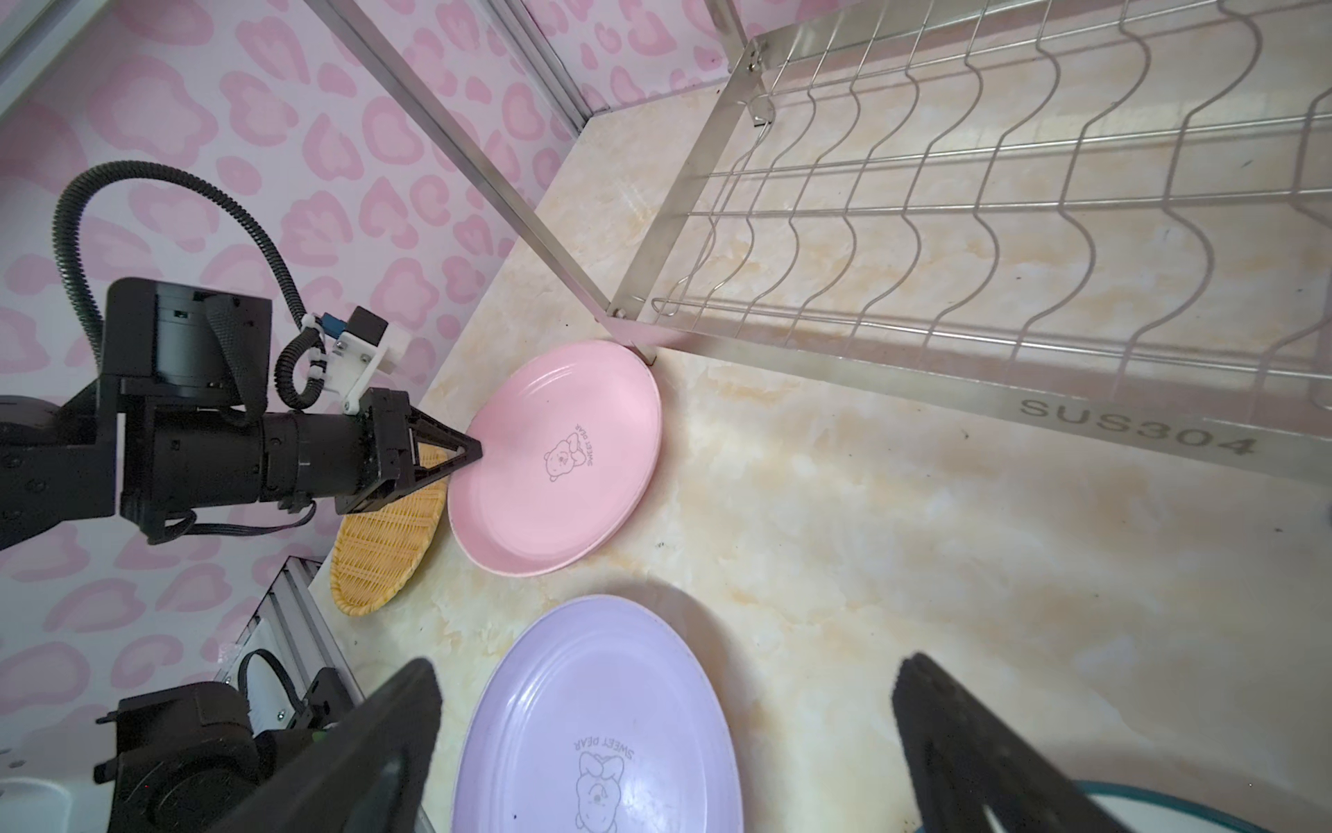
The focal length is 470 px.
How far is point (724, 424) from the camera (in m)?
0.341
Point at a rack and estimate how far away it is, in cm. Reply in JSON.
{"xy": [996, 209], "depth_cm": 29.1}
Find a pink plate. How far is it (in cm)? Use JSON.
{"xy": [566, 429], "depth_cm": 42.5}
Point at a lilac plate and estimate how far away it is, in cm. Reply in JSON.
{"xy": [599, 738], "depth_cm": 28.8}
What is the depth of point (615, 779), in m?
0.273
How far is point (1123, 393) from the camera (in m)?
0.226
